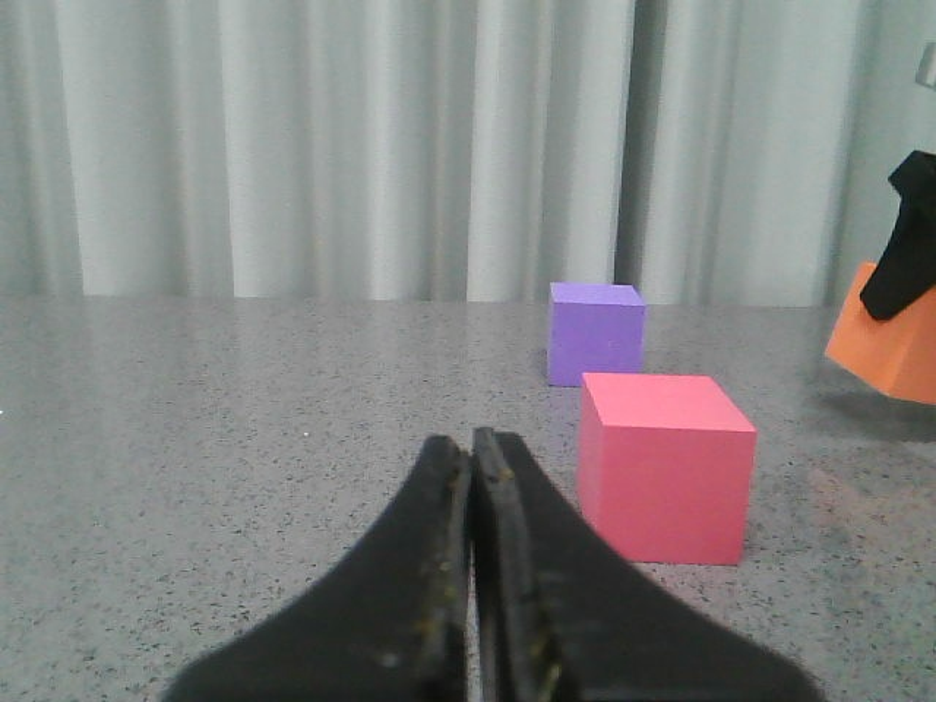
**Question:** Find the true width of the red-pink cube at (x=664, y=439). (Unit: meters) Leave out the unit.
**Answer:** 0.073

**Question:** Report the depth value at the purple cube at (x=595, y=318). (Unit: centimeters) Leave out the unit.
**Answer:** 47.8

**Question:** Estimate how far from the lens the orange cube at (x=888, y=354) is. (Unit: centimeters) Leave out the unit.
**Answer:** 40.7

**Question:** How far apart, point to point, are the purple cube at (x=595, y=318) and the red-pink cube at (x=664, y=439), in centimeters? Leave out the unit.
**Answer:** 20.0

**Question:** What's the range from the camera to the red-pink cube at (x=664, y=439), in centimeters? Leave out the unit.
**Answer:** 28.4

